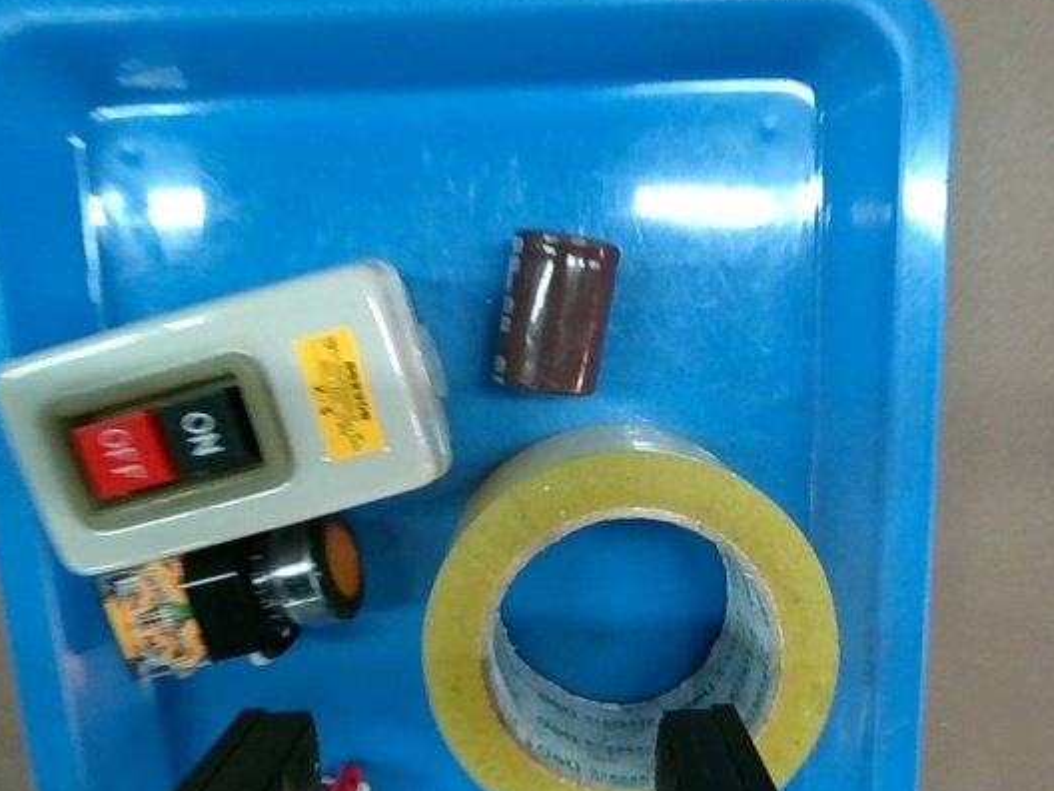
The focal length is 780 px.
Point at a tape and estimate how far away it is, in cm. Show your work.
Pixel: (563, 758)
Endpoints: (450, 551), (816, 734)
Apparent size = √((816 − 450)² + (734 − 551)²) = 409 px
True size ≈ 11.1 cm
Distance = focal length × true size / apparent size = 780 × 11.1 / 409 = 21.2 cm
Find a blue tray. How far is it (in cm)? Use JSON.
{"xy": [152, 144], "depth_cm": 22.1}
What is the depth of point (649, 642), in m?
0.26
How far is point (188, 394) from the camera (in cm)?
18.5
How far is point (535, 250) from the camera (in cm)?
20.4
